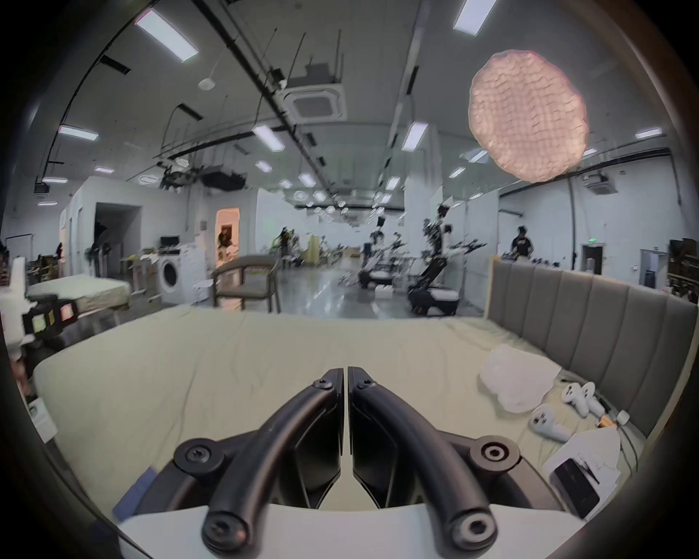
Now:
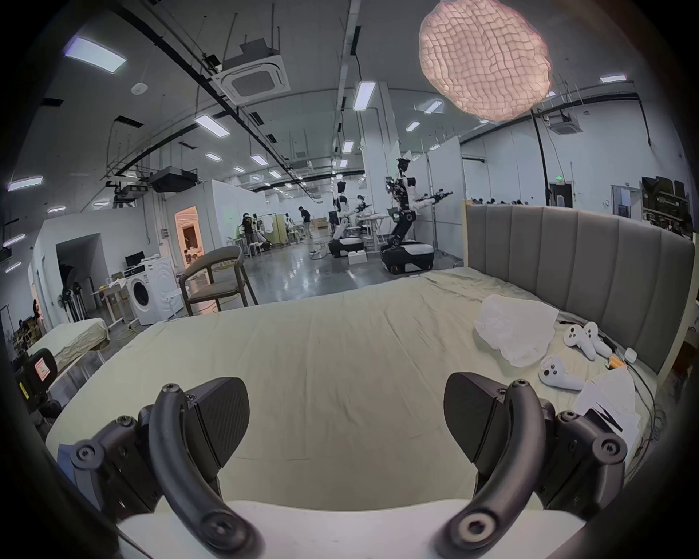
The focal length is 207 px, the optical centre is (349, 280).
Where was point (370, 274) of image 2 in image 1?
[393, 310]
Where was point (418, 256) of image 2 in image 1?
[443, 302]
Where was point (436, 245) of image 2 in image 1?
[462, 294]
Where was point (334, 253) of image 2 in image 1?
[361, 284]
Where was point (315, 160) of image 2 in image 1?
[359, 190]
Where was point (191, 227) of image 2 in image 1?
[230, 227]
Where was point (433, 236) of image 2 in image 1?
[460, 284]
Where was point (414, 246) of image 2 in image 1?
[441, 292]
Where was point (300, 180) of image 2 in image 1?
[342, 207]
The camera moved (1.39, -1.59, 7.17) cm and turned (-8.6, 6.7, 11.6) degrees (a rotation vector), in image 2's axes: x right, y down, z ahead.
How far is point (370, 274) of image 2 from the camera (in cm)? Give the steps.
In image 1: (393, 310)
Lens distortion: small
Corrected for the turn = (393, 310) rotated by (8.6, -6.7, -11.6) degrees = (370, 272)
Shift in y = 272 − 274 = -2 px, too small to triangulate
Depth ≈ 288.4 cm
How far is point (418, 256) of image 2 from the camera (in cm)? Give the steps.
In image 1: (443, 302)
Lens distortion: small
Corrected for the turn = (443, 302) rotated by (8.6, -6.7, -11.6) degrees = (415, 255)
Shift in x = 415 − 418 = -3 px, too small to triangulate
Depth ≈ 255.7 cm
